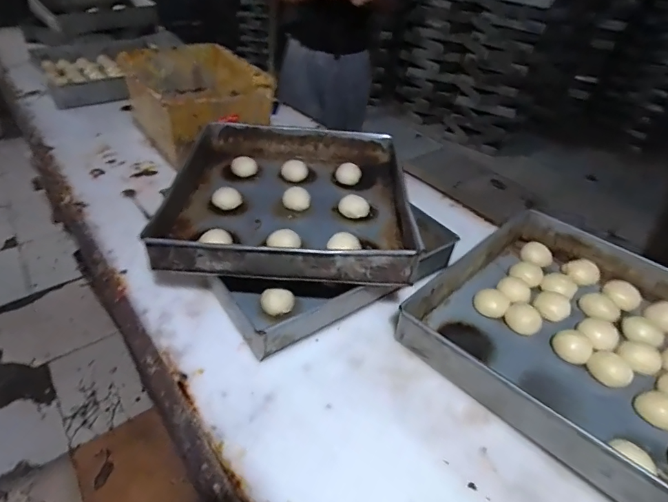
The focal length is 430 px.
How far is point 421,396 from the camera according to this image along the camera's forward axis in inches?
23.82

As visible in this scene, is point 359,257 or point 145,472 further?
point 145,472

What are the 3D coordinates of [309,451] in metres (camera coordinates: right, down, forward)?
(-0.032, 0.248, 0.542)

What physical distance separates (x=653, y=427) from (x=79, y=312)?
1.975 metres

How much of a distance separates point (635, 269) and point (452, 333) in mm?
358

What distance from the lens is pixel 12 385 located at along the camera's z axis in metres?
1.440

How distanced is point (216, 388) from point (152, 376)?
0.322 ft

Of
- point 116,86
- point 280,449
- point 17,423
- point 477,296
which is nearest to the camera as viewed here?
point 280,449

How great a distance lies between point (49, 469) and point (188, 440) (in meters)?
1.118

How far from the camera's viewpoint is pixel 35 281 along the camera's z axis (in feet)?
5.731

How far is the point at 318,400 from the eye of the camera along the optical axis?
1.930ft

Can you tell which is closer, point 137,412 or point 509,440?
point 509,440

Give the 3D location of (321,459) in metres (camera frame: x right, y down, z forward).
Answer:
(-0.018, 0.255, 0.538)

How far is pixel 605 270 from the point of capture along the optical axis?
31.80 inches

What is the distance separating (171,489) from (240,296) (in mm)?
940

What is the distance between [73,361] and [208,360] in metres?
1.239

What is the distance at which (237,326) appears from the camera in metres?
0.654

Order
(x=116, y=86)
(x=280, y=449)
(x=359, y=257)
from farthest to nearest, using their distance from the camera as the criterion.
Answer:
(x=116, y=86) > (x=359, y=257) > (x=280, y=449)

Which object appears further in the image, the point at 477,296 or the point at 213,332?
the point at 477,296

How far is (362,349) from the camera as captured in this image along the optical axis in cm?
65.6

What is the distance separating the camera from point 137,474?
129.8 centimetres

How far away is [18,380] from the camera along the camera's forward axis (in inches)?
57.37

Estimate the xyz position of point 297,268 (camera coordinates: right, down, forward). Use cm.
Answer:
(-5.6, 2.6, 63.9)
